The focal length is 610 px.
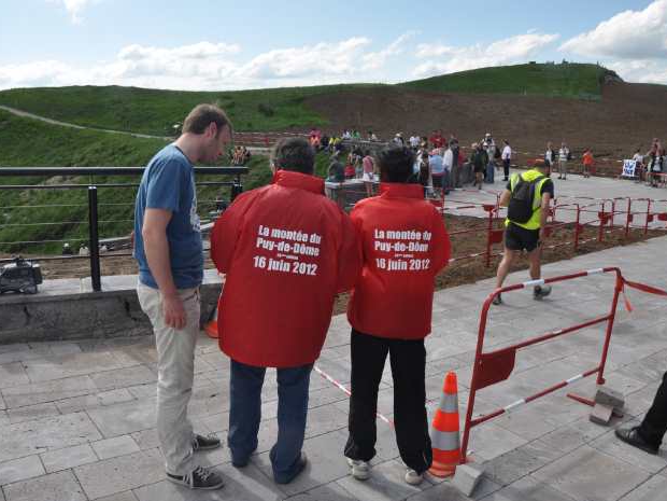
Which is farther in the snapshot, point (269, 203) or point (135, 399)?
point (135, 399)

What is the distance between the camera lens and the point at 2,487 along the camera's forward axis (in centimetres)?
322

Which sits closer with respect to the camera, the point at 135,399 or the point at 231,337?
the point at 231,337

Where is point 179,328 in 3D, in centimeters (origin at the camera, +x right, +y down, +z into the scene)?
(-79, 40, 315)

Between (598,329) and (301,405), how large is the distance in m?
4.61

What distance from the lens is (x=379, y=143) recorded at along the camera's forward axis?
29.1 meters

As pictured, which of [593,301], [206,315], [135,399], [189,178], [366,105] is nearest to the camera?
[189,178]

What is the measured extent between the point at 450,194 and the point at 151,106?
55838 millimetres

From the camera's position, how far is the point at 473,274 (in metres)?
9.40

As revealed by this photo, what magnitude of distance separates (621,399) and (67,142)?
2018 inches

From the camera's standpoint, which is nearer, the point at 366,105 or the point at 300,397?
the point at 300,397

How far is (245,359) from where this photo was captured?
318cm

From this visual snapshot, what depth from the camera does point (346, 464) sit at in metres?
3.66

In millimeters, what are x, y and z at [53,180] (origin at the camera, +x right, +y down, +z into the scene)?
(-15246, -3805, 33367)

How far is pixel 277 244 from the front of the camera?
10.1 feet

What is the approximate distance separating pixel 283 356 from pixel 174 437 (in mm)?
766

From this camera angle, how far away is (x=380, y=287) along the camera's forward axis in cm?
328

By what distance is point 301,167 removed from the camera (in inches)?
124

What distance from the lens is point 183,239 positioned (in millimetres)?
3139

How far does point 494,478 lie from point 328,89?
67.5m

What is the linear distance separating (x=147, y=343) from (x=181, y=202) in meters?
2.77

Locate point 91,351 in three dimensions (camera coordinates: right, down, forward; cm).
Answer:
(-204, 86, 519)

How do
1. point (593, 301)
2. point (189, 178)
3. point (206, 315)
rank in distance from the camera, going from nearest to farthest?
point (189, 178), point (206, 315), point (593, 301)
